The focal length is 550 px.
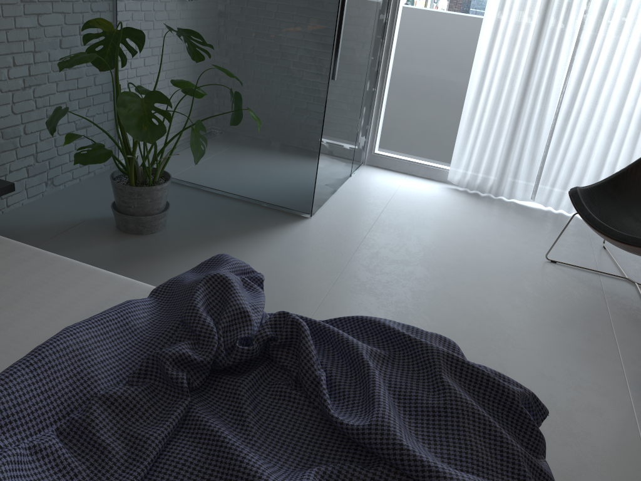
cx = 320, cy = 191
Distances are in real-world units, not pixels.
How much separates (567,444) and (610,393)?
0.41 m

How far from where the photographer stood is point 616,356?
7.87ft

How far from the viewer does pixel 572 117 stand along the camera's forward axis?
12.3 feet

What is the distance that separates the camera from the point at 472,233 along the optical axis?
11.2 ft

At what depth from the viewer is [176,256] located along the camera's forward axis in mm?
2719

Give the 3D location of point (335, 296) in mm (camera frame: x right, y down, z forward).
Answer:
(71, 489, 2564)

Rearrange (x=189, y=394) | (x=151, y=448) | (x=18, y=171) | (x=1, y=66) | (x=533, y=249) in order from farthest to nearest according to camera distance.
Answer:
(x=533, y=249), (x=18, y=171), (x=1, y=66), (x=189, y=394), (x=151, y=448)

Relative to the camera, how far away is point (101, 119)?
3.46 metres

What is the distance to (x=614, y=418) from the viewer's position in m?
2.04

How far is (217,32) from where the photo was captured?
3152mm

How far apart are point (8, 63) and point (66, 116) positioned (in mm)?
498

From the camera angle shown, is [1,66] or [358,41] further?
[358,41]

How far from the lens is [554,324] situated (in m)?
2.57

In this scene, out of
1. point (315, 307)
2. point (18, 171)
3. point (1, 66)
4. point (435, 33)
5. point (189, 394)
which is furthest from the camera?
point (435, 33)

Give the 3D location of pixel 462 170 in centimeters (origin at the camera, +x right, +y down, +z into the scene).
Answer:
(105, -16, 409)

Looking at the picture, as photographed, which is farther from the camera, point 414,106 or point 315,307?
point 414,106

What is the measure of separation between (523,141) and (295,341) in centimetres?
306

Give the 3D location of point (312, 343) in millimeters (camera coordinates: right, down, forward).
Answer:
(-19, 336, 1218)

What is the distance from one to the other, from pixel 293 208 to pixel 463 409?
90.9 inches

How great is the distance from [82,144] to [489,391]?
9.51 feet

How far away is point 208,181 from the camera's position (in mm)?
3497

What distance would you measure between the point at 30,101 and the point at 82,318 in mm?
1842

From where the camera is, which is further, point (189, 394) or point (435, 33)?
point (435, 33)
